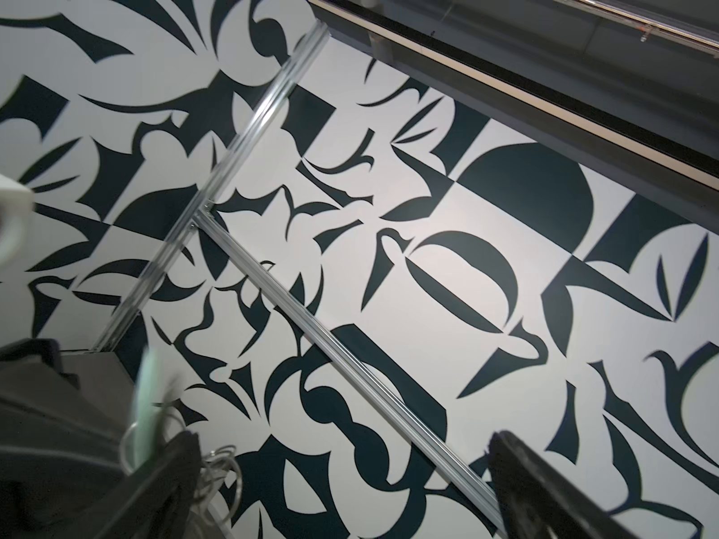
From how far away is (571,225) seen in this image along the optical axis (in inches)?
21.29

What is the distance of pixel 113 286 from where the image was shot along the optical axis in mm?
718

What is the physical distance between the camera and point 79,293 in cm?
65.9

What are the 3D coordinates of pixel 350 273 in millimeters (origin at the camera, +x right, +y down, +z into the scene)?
(-22, 8, 641)

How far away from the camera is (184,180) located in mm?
704

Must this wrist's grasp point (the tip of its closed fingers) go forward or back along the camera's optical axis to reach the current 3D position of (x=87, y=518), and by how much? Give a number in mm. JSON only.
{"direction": "back", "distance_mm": 31}

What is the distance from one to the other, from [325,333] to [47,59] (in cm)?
59.9

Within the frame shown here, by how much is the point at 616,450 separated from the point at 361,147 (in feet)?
2.22

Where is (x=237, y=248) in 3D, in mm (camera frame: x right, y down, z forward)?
(-287, -45, 697)

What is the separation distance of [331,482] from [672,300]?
0.65 metres

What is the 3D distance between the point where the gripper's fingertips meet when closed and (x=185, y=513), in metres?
0.05

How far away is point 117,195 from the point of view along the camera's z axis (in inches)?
24.06

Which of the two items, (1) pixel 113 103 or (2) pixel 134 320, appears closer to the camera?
(1) pixel 113 103

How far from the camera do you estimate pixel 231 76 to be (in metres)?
0.65

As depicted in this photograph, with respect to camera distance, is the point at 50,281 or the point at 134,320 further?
the point at 134,320

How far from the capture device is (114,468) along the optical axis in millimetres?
98

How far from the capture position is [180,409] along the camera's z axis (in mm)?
701

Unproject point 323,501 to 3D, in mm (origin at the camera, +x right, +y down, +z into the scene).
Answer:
(-72, 426, 583)

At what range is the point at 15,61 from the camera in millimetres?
409

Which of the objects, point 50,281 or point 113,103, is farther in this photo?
point 50,281

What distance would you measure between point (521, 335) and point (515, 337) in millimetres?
11

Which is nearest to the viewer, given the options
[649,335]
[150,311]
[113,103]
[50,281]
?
[649,335]

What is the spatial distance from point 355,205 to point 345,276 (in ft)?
0.49

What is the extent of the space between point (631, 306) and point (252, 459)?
0.75 meters

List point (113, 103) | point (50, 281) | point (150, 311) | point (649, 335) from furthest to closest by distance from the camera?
point (150, 311) > point (50, 281) > point (113, 103) > point (649, 335)

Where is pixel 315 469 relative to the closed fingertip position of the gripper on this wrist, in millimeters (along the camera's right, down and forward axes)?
(-85, 325, 505)

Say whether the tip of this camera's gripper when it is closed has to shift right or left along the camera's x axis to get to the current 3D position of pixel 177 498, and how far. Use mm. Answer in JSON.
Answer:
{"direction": "left", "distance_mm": 46}
